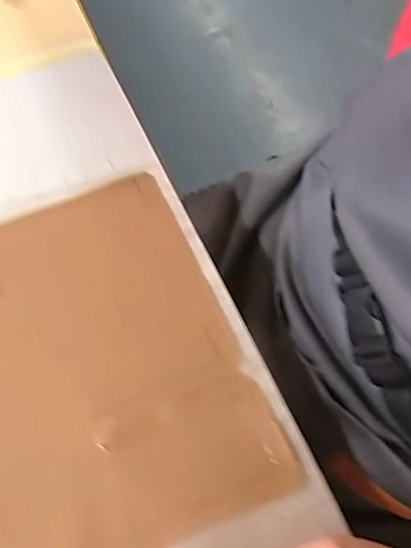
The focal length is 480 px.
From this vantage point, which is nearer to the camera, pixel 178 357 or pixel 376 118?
pixel 376 118

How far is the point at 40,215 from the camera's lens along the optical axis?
0.351 m

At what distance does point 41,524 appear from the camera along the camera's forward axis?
10.48 inches

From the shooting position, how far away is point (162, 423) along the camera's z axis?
302mm

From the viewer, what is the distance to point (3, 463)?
0.277m

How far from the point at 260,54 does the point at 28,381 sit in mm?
1589

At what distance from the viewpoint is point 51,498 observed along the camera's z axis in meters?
0.273

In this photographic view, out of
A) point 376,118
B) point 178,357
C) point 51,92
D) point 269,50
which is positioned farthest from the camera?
point 269,50

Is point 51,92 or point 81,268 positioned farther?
point 51,92

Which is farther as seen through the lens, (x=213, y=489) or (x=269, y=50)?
(x=269, y=50)

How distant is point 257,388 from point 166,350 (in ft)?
0.211

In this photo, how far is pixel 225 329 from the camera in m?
0.329

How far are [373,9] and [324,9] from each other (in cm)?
17.4

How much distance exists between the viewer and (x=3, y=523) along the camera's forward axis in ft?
0.866

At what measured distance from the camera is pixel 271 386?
12.34 inches

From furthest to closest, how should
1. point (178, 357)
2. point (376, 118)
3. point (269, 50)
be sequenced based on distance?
point (269, 50), point (178, 357), point (376, 118)

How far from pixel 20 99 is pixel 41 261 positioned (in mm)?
178

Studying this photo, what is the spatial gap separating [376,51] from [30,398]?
5.906 ft

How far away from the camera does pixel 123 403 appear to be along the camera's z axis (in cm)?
30.4

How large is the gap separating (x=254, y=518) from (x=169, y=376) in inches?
3.81

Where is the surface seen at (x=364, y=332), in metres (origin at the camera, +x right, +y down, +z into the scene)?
(0.100, 0.038, 0.323)

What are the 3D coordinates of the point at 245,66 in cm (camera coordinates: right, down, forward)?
(12.4, -70.4, 164.8)

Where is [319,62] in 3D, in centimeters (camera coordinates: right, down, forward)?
(38.6, -74.3, 173.4)
